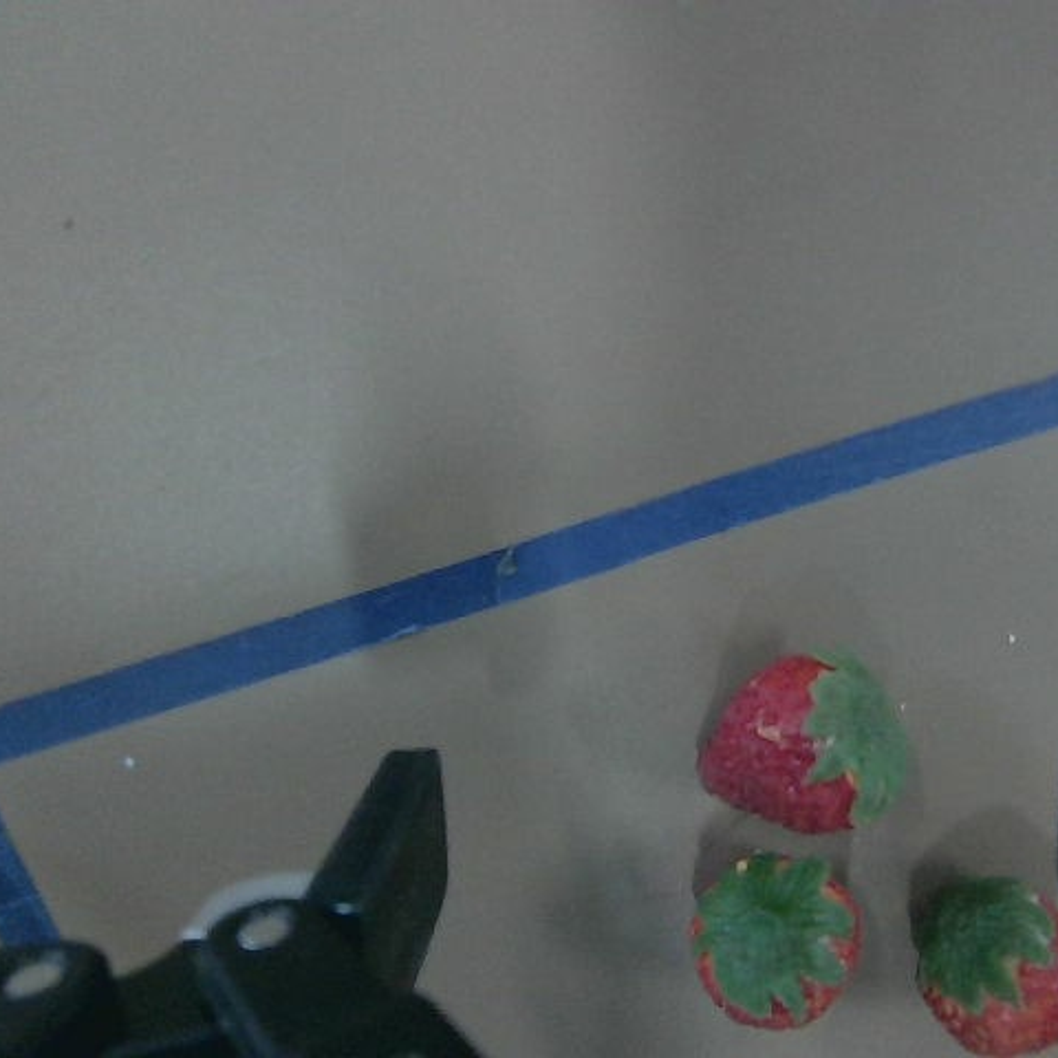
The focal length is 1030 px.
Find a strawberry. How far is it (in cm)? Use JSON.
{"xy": [774, 931], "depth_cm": 18.1}
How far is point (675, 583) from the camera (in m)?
0.19
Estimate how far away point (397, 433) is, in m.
0.17
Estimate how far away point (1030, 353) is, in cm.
18.9
